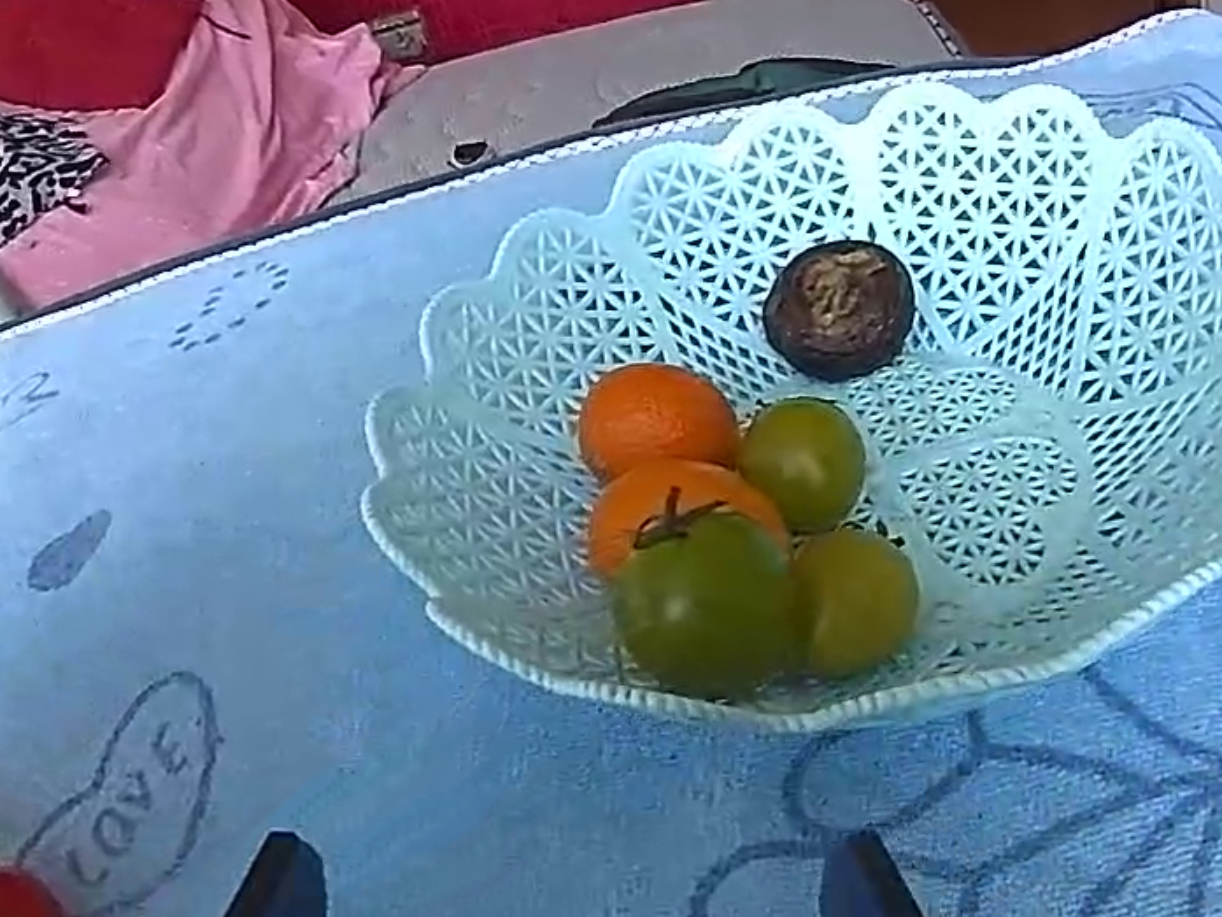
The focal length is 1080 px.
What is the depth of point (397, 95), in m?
2.076
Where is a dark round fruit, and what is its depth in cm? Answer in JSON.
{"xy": [842, 304], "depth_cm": 26.8}
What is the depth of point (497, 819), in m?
0.224
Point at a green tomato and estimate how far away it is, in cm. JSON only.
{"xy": [803, 454], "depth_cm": 23.0}
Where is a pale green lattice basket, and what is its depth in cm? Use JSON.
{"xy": [1105, 405], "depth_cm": 23.8}
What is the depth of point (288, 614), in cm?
29.2
